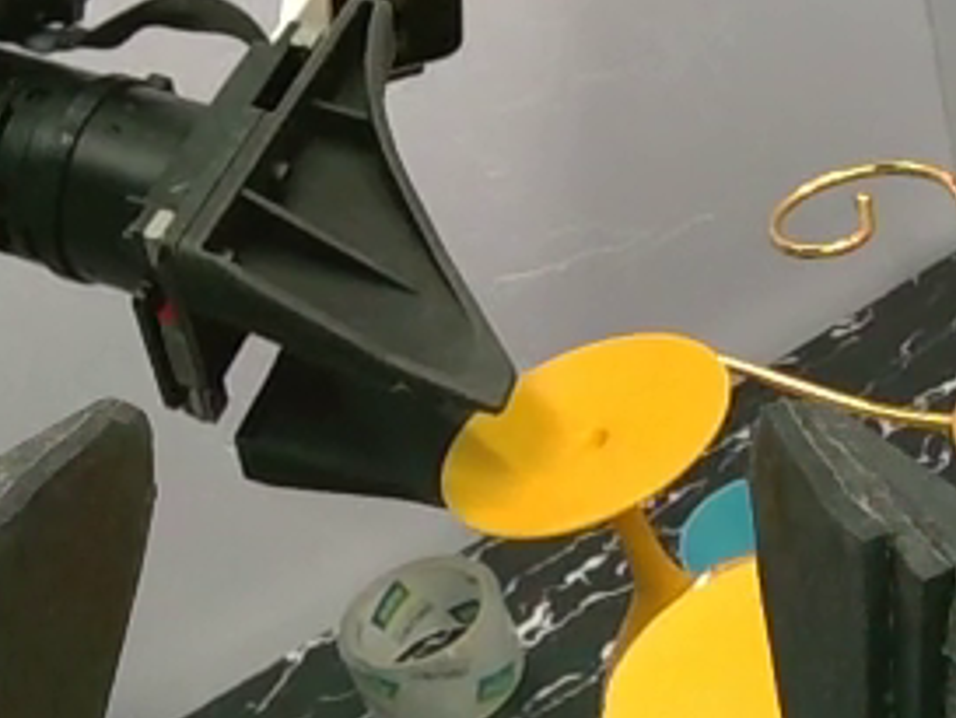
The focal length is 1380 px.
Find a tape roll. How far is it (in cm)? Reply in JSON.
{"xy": [425, 607], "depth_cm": 80.1}
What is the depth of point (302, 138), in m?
0.350
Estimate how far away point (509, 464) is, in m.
0.335
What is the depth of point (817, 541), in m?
0.121
